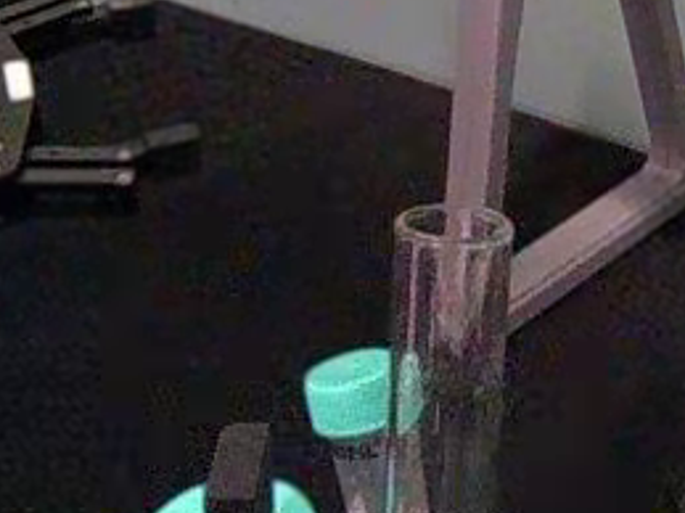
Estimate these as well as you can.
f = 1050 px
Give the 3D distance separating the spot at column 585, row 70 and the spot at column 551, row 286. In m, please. 0.169 m.
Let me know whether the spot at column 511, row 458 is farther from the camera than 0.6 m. No.
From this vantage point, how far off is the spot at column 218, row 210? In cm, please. 55.3 cm.
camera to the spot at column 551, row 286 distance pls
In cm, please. 43.4 cm.
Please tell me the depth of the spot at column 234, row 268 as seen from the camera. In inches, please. 19.8 in.
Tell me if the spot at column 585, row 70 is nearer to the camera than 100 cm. Yes.
